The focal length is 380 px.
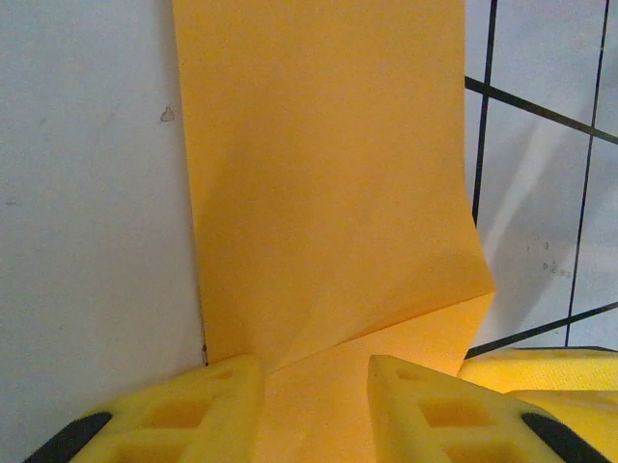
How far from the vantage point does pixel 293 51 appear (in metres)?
0.091

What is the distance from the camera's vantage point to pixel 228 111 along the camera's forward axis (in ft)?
0.272

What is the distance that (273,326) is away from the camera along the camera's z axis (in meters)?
0.096

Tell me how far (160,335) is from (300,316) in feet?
0.116

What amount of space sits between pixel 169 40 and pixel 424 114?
7.8 centimetres

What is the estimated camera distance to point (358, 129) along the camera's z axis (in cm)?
10.5

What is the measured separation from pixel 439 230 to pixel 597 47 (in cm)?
14.6

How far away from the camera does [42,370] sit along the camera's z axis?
6.8 cm

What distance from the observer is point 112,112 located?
0.070 meters

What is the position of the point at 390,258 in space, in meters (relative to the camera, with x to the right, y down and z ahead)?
(0.026, 0.008, 0.118)

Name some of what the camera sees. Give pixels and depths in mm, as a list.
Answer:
- paper (328, 184): 101 mm

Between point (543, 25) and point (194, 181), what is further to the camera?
point (543, 25)

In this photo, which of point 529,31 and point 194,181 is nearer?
point 194,181

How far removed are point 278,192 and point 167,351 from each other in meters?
0.043

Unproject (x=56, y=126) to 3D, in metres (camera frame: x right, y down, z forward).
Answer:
(-0.044, -0.019, 0.066)

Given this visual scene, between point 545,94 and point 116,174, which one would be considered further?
point 545,94

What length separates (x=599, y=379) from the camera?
127 millimetres

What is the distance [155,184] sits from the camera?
76mm
